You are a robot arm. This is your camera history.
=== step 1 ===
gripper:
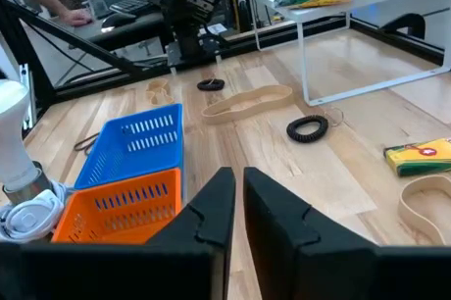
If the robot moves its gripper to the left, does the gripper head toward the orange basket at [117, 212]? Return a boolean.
True
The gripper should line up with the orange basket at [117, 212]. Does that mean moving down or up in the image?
Down
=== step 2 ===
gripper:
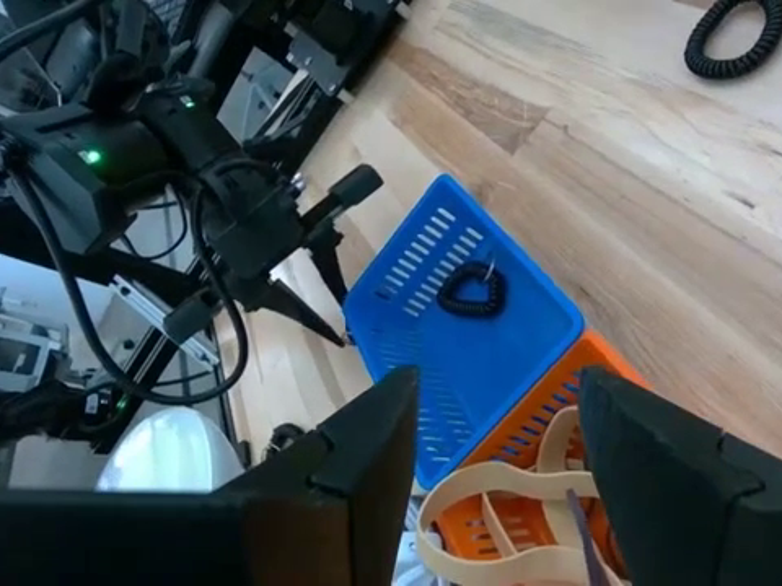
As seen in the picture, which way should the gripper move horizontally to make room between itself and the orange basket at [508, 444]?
Left
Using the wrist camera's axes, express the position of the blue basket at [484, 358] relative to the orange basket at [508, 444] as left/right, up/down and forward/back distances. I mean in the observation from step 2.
Left by 0.6cm; up by 3.1cm; forward by 8.2cm
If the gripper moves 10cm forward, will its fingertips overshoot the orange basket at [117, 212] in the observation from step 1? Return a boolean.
False
